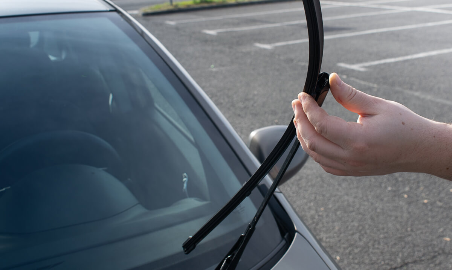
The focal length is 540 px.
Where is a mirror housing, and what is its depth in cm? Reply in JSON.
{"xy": [267, 144], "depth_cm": 169.4}
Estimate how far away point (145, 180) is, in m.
1.562
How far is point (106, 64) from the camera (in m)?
1.802
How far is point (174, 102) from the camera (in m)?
1.719
